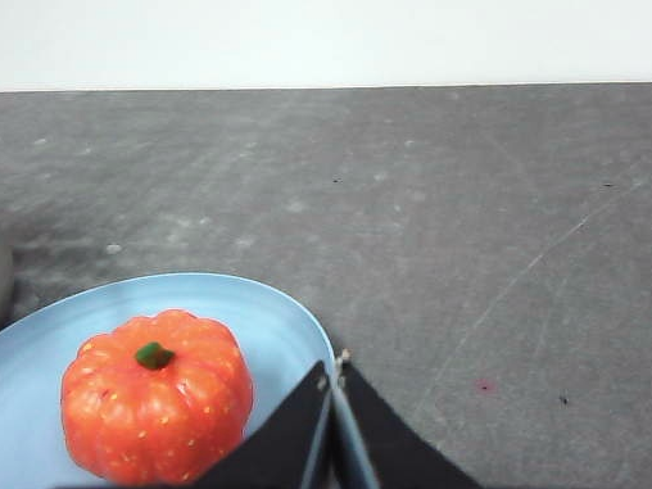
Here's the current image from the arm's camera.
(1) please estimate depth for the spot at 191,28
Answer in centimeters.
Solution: That's 76.9 centimeters.
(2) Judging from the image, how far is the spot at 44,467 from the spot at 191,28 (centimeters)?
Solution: Somewhere around 63.3 centimeters.
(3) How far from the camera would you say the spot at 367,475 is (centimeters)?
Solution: The spot at 367,475 sits about 8.1 centimeters away.
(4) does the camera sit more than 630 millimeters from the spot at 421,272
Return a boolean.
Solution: False
